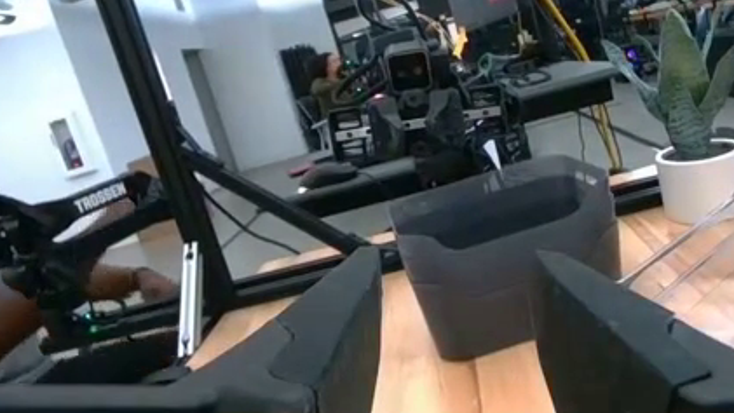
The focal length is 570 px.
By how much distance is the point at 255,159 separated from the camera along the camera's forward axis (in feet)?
18.333

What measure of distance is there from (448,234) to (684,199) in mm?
297

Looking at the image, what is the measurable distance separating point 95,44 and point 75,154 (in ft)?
3.151

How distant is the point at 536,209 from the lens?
548 mm

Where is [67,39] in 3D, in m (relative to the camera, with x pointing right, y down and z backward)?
(-2.514, -1.417, -4.843)

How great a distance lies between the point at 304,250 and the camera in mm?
971

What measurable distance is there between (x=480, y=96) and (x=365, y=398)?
1.752ft

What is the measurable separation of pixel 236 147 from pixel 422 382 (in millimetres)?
5304

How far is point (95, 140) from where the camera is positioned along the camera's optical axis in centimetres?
499.3

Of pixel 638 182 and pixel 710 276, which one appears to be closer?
pixel 710 276

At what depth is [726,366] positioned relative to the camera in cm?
6.0

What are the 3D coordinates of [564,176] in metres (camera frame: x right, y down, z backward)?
(0.195, -0.029, -0.540)

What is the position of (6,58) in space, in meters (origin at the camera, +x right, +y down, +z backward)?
(-2.965, -1.230, -4.785)

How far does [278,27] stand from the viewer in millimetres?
5316

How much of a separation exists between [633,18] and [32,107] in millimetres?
5405

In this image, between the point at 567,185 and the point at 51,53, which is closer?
the point at 567,185

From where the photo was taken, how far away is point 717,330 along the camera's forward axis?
16.71 inches

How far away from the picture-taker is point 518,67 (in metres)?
1.461

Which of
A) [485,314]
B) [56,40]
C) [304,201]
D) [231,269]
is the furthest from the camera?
[56,40]

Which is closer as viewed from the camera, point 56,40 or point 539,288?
point 539,288

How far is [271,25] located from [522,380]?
5312 millimetres

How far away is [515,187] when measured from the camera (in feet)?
1.785

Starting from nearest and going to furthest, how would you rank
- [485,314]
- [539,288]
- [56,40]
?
[539,288]
[485,314]
[56,40]
